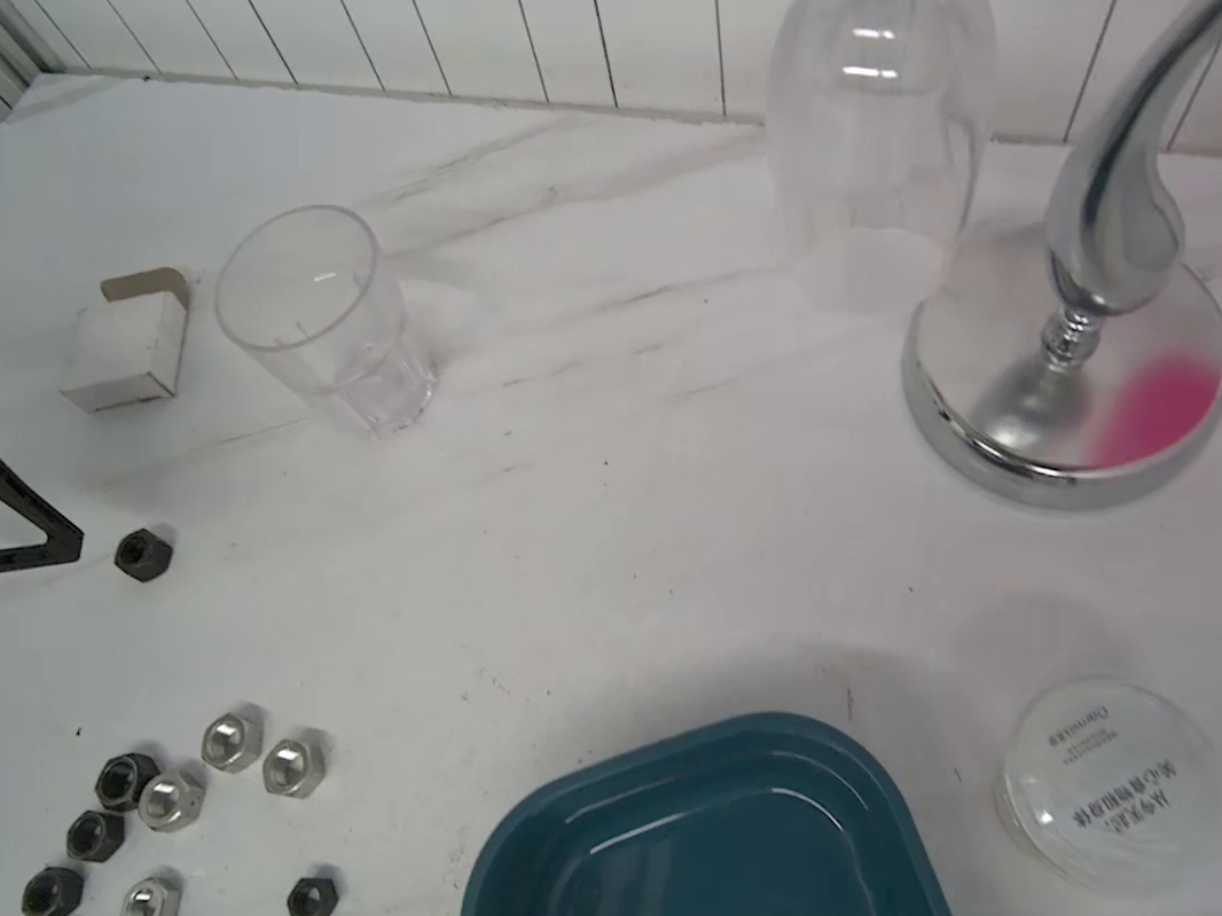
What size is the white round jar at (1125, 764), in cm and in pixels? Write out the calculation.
True size ≈ 7.1 cm
Edges: (1056, 874), (1166, 701)
Size in pixels = √((1166 - 1056)² + (874 - 701)²) = 205 px
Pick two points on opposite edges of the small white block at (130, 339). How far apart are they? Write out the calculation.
True size ≈ 6.9 cm
Edges: (77, 331), (183, 348)
Size in pixels = √((183 - 77)² + (348 - 331)²) = 107 px
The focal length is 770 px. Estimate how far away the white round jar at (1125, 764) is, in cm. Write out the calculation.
Depth = focal length × true size / size in pixels = 770 × 7.1 / 205 = 26.7 cm
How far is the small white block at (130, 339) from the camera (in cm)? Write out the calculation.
Depth = focal length × true size / size in pixels = 770 × 6.9 / 107 = 49.7 cm
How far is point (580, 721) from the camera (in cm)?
35.9
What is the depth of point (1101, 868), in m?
0.26
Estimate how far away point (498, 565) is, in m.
0.40
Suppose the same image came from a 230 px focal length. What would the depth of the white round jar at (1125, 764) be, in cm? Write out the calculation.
Depth = focal length × true size / size in pixels = 230 × 7.1 / 205 = 8.0 cm
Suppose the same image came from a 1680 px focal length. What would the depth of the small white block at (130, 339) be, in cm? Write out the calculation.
Depth = focal length × true size / size in pixels = 1680 × 6.9 / 107 = 108.3 cm
